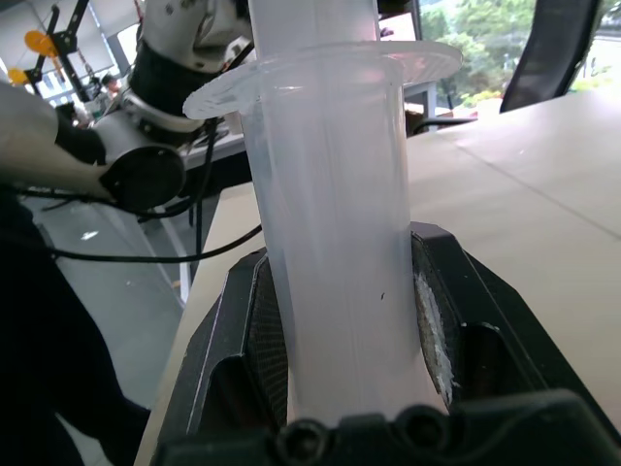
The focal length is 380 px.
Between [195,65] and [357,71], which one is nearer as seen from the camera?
[357,71]

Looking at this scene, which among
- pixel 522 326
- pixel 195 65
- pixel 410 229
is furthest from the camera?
pixel 195 65

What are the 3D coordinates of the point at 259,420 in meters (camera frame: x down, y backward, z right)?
(0.032, -0.065, -0.008)

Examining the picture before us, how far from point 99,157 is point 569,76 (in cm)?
100.5

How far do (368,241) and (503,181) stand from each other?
0.414 metres

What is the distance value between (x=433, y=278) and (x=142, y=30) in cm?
30.0

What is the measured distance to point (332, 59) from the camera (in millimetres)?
69

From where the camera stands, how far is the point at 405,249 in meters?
0.080

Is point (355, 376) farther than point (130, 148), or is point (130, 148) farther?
point (130, 148)

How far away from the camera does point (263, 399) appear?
2.55 inches

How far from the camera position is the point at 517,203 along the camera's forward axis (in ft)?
1.238

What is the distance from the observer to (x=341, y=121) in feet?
0.237

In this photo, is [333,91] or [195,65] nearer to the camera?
[333,91]

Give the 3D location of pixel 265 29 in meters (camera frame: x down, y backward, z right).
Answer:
(-0.041, -0.078, -0.008)

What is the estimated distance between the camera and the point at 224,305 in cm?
7.4

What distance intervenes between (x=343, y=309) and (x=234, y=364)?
0.026 meters

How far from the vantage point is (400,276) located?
8.0 centimetres

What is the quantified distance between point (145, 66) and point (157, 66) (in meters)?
0.011

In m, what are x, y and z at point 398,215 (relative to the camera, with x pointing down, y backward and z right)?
(-0.004, -0.078, 0.019)

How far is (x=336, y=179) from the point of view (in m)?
0.073

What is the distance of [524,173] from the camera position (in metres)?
0.434

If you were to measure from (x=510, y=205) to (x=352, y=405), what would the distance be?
0.359 metres

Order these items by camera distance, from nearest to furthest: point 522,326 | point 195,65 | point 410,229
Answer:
point 522,326, point 410,229, point 195,65
